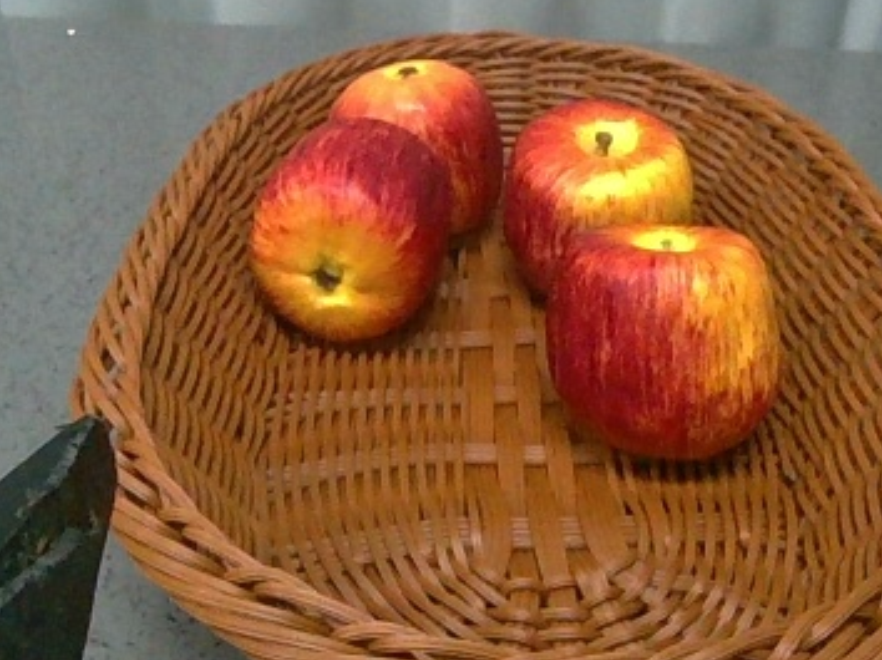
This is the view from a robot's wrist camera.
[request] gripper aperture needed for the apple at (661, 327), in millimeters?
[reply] Around 63 millimeters
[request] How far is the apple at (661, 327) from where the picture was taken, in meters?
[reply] Around 0.261 meters
